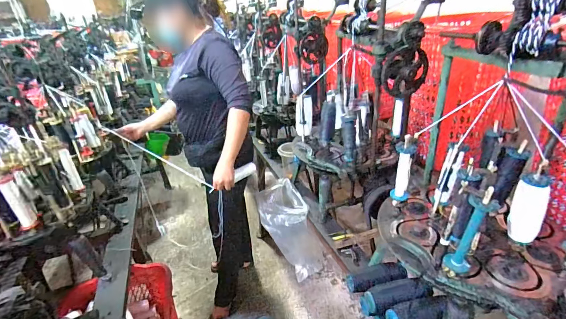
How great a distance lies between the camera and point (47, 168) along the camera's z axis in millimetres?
897

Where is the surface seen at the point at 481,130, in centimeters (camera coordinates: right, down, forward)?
(53.8, -7.7, 86.0)

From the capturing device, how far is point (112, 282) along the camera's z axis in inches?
38.20

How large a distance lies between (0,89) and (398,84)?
1223 mm

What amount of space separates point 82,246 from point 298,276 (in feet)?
2.79

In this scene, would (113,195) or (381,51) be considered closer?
(381,51)

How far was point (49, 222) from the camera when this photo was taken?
0.93m

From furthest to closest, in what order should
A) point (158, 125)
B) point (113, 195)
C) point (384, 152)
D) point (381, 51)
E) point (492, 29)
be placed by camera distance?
point (158, 125) → point (113, 195) → point (384, 152) → point (381, 51) → point (492, 29)

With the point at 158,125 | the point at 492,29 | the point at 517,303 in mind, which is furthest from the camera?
the point at 158,125

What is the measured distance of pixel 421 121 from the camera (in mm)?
1246

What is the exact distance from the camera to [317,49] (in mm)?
1408

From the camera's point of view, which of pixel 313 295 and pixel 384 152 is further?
pixel 313 295

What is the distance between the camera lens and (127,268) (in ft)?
3.41

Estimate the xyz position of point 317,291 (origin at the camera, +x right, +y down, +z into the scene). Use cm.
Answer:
(19.0, 72.4, 173.1)

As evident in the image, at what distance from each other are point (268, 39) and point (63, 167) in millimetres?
1336

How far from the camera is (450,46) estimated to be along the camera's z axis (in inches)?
30.93

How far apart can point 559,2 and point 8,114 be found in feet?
4.72

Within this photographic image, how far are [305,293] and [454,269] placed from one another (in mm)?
1233

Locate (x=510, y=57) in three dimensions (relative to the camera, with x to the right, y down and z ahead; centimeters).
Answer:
(43.6, -19.5, 61.0)

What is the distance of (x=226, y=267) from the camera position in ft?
5.55

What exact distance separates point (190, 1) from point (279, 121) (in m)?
0.68

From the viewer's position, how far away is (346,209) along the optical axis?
231.4 cm

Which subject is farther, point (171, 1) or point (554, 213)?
point (171, 1)
